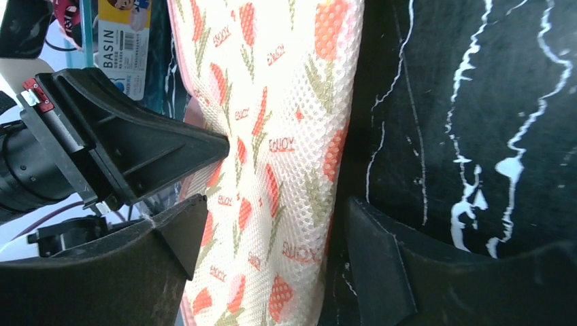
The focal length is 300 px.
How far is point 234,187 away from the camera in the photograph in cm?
21.8

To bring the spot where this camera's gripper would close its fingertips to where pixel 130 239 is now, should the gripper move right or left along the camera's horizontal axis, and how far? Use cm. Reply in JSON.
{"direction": "left", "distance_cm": 3.9}

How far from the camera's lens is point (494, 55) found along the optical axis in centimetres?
9.8

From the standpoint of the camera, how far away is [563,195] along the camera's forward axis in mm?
89

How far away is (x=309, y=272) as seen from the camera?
12.9 cm

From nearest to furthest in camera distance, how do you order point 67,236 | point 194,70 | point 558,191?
point 558,191, point 194,70, point 67,236

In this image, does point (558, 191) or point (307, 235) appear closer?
point (558, 191)

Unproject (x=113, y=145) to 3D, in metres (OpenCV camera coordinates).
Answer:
(-0.125, -0.015, 0.209)

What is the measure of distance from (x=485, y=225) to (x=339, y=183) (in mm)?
70

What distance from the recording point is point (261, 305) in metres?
0.158

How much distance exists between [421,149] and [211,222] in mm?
169

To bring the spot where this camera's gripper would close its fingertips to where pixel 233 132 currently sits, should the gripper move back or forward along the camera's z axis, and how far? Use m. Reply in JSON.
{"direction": "forward", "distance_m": 0.065}

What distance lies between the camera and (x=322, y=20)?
10.9 centimetres

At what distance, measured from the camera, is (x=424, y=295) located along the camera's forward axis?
2.49 inches

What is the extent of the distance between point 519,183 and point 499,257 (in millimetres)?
28

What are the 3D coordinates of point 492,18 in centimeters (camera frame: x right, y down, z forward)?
(6.8, -4.9, 9.7)

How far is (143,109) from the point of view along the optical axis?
22.6cm

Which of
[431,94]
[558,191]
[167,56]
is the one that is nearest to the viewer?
[558,191]

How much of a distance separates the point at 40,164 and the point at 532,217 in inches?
10.60

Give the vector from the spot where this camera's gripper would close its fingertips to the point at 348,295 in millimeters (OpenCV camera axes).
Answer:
(41, 54, 14)

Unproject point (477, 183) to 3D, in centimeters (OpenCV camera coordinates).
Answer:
(6.9, 0.6, 10.6)

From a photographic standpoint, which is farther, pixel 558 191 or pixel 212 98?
pixel 212 98

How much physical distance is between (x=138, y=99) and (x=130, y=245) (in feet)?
1.031

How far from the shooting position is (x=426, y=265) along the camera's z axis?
6.3cm

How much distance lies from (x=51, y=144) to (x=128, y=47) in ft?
0.545

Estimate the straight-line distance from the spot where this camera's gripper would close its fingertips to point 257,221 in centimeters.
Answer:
3.8

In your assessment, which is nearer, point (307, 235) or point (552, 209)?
point (552, 209)
